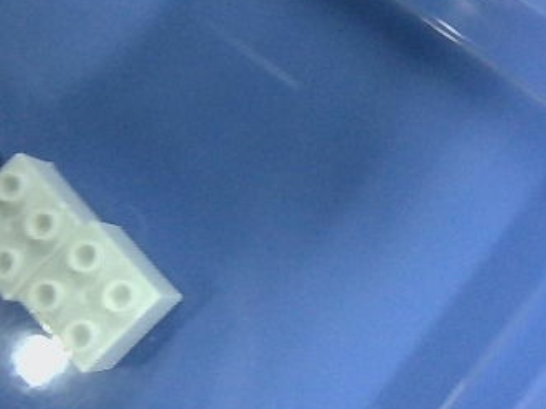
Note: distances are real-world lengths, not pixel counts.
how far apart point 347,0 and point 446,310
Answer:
Around 102 mm.
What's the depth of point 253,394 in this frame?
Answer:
The depth is 231 mm.
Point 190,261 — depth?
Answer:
The depth is 242 mm.
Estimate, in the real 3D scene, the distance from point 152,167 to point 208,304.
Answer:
That's roughly 48 mm.
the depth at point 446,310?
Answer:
Approximately 223 mm.
